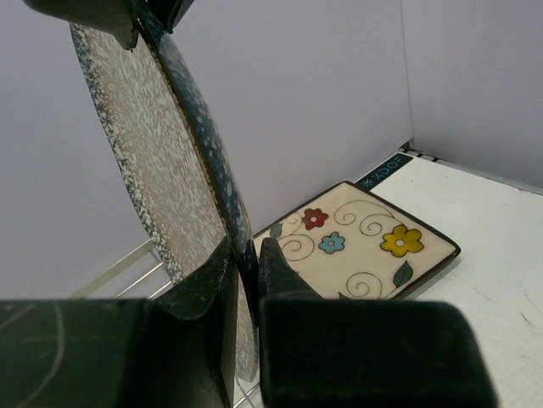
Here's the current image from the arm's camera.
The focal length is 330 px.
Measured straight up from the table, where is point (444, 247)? 15mm.
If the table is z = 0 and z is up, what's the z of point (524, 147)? 26mm.
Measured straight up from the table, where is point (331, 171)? 35mm.
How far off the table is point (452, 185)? 0mm.
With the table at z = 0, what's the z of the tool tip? 228mm.
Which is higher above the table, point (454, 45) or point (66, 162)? Point (66, 162).
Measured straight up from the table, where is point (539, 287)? 0mm.
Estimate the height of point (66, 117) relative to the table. 270mm.
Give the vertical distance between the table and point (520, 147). 25mm.
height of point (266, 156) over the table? 117mm.
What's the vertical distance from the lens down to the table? 324mm.
